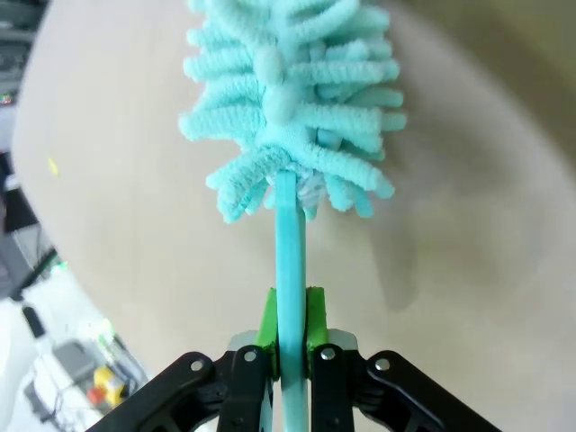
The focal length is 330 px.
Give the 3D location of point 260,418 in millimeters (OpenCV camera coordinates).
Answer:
(-7, 52, 75)

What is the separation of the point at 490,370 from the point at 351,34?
0.22 metres

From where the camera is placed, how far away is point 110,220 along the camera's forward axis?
0.29m

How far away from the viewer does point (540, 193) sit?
0.14 meters

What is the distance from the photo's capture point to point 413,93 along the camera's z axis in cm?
15.9

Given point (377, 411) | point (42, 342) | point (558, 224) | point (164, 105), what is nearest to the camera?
point (377, 411)

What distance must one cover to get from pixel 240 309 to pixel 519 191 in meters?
0.21

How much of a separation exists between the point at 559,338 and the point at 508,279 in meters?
0.07

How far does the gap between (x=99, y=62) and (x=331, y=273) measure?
281mm

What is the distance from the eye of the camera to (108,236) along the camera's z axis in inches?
11.60

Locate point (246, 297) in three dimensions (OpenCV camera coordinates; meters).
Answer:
(-0.031, 0.057, 0.240)

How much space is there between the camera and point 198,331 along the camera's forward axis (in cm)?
27.4

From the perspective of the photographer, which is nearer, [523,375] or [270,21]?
[270,21]

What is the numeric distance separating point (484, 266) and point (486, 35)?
0.13 m

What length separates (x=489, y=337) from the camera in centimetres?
17.2

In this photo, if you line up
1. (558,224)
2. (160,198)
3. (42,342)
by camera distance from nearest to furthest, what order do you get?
(558,224) → (160,198) → (42,342)

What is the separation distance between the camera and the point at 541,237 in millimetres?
146

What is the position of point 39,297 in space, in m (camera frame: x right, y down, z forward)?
(-0.397, 0.120, 0.404)

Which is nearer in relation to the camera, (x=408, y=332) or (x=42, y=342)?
(x=408, y=332)

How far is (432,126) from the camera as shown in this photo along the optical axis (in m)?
0.16

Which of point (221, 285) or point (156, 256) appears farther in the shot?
point (156, 256)

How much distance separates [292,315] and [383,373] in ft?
0.12

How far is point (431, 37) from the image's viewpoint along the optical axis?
5.75 inches
